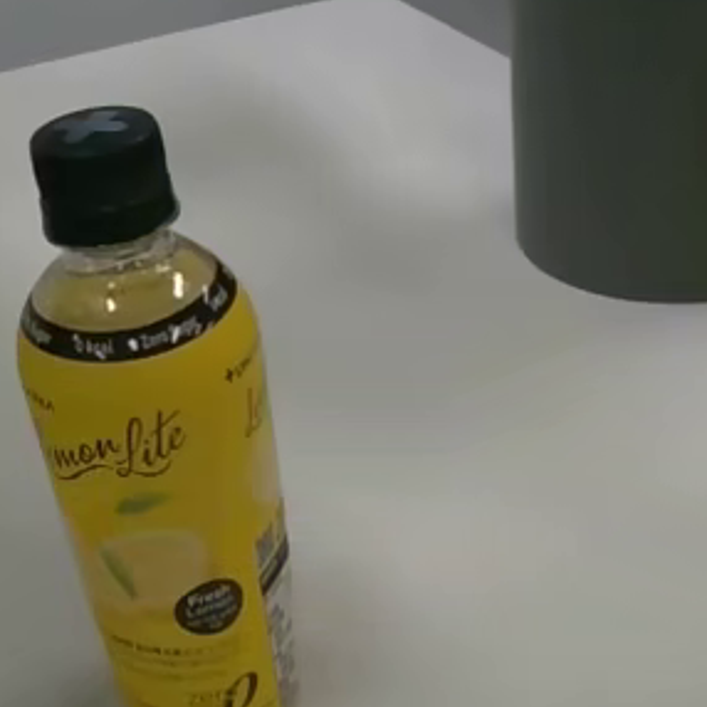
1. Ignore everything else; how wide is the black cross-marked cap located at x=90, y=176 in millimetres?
29 mm
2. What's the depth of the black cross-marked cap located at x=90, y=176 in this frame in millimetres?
209 mm
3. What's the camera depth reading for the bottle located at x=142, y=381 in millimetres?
226 mm
